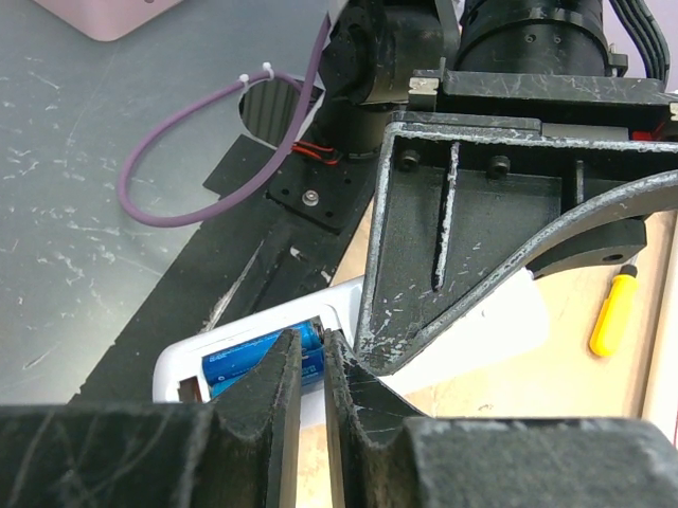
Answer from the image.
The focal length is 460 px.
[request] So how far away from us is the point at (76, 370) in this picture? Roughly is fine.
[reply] 28 centimetres
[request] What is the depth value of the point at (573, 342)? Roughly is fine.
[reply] 38 centimetres
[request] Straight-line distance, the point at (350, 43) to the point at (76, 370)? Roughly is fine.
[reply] 27 centimetres
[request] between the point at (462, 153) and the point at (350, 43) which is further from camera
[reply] the point at (350, 43)
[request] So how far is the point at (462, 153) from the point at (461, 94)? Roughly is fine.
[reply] 2 centimetres
